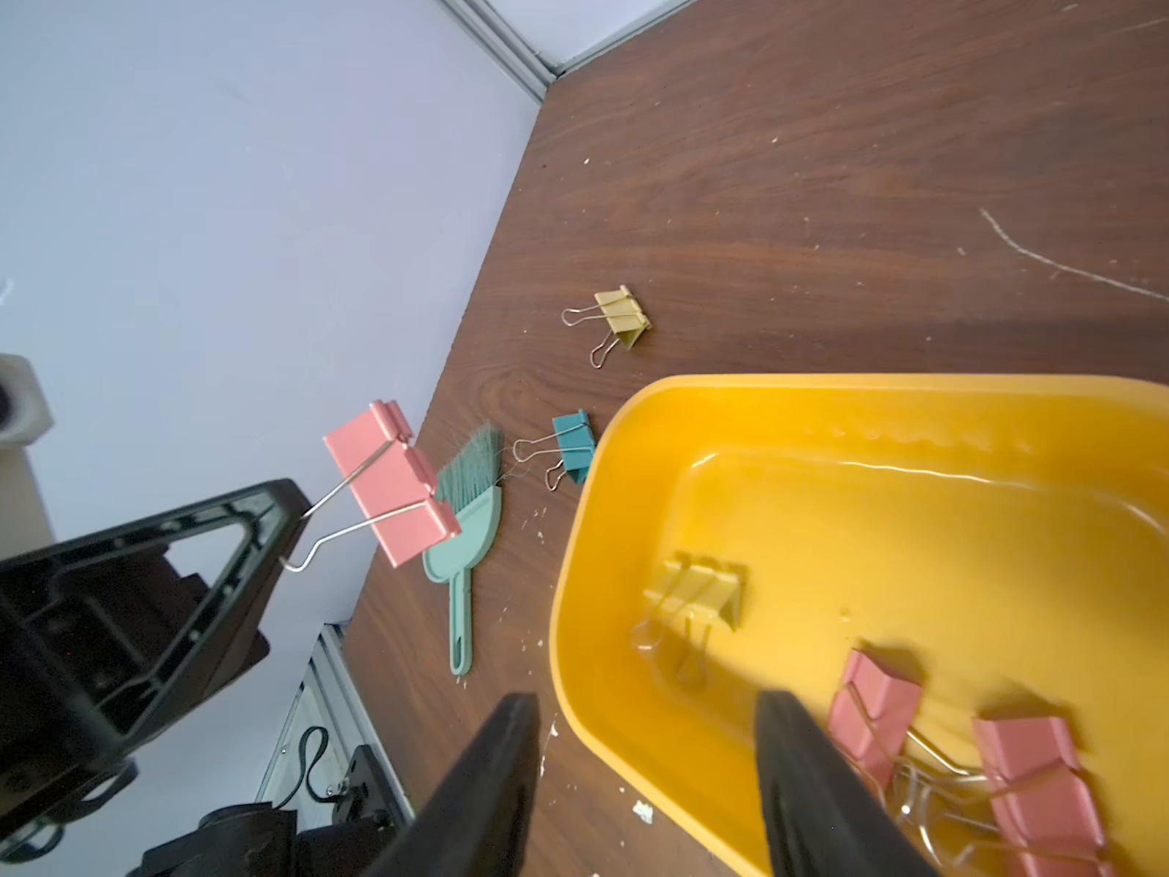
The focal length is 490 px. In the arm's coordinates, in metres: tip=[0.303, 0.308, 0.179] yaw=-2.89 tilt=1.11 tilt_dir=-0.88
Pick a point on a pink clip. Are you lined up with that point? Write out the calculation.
Pink clip: pixel (877, 692)
Where the gripper would land if lowered vertically: (864, 721)
Offset right in the picture ≈ 0.007 m
Offset up in the picture ≈ 0.010 m
Picture right, in the arm's axes = (cos(yaw), sin(yaw)) = (cos(-2.89), sin(-2.89)) = (-0.969, -0.249)
Picture up, in the arm's axes = (-sin(yaw), cos(yaw)) = (0.249, -0.969)
Move = offset right × picture right + offset up × picture up = 0.007 × (-0.969, -0.249) + 0.010 × (0.249, -0.969) = (-0.004, -0.011) m
New position = tip + move = (0.303, 0.308) + (-0.004, -0.011) = (0.299, 0.297) m
Length of the move = √((-0.004)² + (-0.011)²) = 0.012 m
Lined up (within 0.02 m)? 0.012 < 0.02, so yes
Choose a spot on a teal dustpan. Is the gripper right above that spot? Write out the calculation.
Teal dustpan: pixel (449, 561)
Where the gripper would land if lowered vertically: (864, 721)
Offset right in the picture ≈ -0.349 m
Offset up in the picture ≈ 0.120 m
Picture right, in the arm's axes = (cos(yaw), sin(yaw)) = (cos(-2.89), sin(-2.89)) = (-0.969, -0.249)
Picture up, in the arm's axes = (-sin(yaw), cos(yaw)) = (0.249, -0.969)
Move = offset right × picture right + offset up × picture up = -0.349 × (-0.969, -0.249) + 0.120 × (0.249, -0.969) = (0.368, -0.029) m
New position = tip + move = (0.303, 0.308) + (0.368, -0.029) = (0.671, 0.279) m
Length of the move = √(0.368² + (-0.029)²) = 0.369 m
Lined up (within 0.02 m)? 0.369 ≥ 0.02, so no
